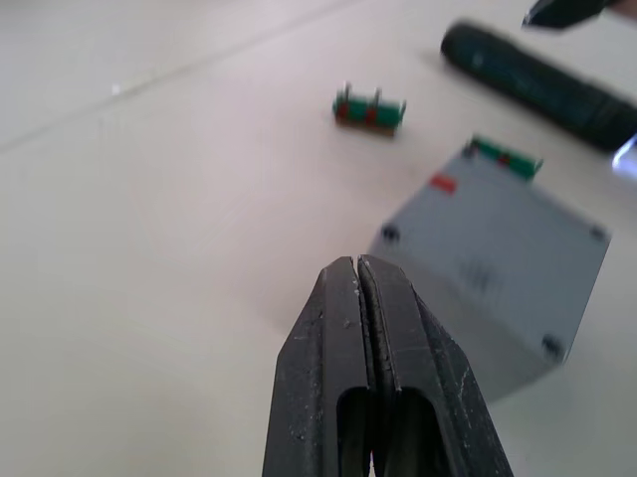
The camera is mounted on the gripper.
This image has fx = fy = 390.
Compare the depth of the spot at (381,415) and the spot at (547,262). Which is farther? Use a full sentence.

As for the spot at (381,415) and the spot at (547,262), the farther away is the spot at (547,262).

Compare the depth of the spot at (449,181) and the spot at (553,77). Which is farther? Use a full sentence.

As for the spot at (449,181) and the spot at (553,77), the farther away is the spot at (553,77).

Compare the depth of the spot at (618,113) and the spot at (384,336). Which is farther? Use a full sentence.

As for the spot at (618,113) and the spot at (384,336), the farther away is the spot at (618,113).

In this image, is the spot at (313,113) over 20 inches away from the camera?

No.

